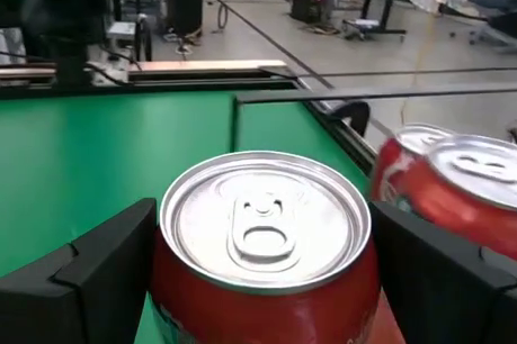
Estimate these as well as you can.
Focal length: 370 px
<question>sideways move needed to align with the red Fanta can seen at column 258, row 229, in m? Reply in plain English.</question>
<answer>Maybe 0.003 metres to the left.</answer>
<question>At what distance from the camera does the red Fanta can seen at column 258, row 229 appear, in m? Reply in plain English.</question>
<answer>I'd estimate 0.090 metres.</answer>
